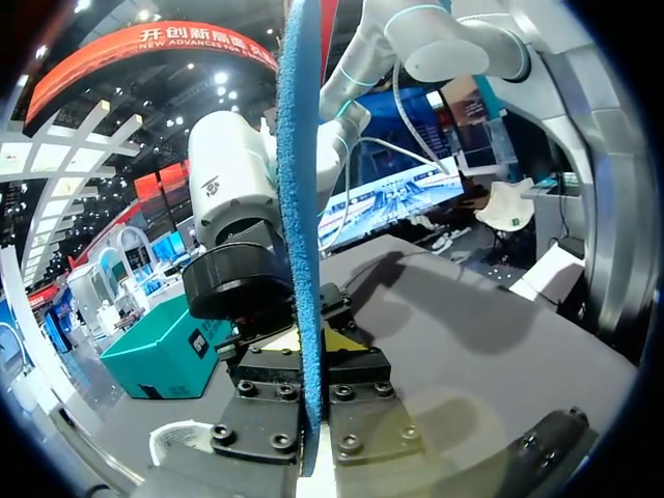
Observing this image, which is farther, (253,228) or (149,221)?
(149,221)

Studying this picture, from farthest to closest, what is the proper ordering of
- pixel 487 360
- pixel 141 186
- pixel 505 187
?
pixel 141 186 > pixel 505 187 > pixel 487 360

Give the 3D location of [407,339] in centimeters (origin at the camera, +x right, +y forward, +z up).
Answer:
(13.2, 31.2, -14.6)

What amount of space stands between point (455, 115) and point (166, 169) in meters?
7.989

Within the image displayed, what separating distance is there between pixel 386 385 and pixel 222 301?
0.329ft

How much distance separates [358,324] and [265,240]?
1.008 ft

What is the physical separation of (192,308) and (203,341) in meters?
0.399

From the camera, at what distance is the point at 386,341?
329mm

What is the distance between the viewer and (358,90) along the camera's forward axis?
39.7 centimetres

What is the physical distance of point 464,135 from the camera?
3721 mm

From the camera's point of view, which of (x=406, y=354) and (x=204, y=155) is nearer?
(x=204, y=155)

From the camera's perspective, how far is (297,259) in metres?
0.061

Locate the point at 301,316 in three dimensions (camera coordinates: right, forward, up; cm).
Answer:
(-0.7, 6.6, -2.1)

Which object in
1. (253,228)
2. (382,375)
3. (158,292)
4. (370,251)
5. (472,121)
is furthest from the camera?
(158,292)

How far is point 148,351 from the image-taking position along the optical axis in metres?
0.275

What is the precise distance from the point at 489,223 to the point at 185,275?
6.393 ft

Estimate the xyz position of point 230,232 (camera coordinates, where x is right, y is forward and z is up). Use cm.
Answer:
(-8.7, 19.1, 1.4)

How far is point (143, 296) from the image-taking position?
12.218 feet

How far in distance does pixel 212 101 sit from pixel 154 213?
3637mm

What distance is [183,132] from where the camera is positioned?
470.4cm

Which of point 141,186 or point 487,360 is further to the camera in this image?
point 141,186

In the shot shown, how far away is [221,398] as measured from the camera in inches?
11.79

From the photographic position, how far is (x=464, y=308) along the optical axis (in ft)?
1.020
